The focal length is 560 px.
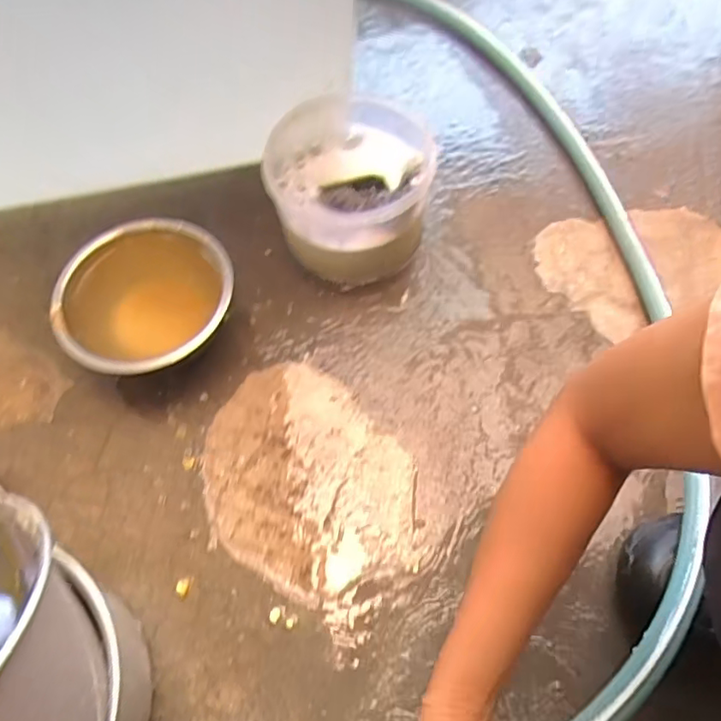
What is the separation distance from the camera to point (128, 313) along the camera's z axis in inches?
23.42

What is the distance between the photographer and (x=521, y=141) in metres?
0.74

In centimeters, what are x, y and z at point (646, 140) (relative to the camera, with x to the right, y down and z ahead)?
(37.5, -28.9, 74.1)

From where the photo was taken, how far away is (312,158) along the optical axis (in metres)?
0.62

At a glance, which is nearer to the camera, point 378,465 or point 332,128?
point 378,465

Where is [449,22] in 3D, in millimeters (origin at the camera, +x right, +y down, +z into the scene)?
(128, -490, 817)

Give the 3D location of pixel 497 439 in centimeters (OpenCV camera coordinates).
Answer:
(13.4, 7.8, 55.5)

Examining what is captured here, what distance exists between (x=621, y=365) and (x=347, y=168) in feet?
1.32

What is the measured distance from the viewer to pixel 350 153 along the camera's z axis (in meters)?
0.63

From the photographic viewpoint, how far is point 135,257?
582mm

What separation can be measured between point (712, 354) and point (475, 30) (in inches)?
25.68

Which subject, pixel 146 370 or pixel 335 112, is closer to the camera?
pixel 146 370

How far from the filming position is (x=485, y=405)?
57.2 centimetres

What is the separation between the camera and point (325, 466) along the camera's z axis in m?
0.55

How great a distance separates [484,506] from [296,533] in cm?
17.8

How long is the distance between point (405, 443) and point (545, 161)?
0.43 meters

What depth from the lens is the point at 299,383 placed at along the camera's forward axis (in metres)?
0.58

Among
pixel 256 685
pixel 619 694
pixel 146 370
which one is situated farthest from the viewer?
pixel 146 370

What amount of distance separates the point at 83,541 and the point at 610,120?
31.91 inches

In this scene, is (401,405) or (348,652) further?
(401,405)

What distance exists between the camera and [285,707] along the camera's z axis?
1.521 feet

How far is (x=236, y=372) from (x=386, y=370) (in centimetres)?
15.8

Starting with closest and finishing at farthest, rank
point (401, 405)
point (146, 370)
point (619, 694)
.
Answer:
1. point (619, 694)
2. point (146, 370)
3. point (401, 405)
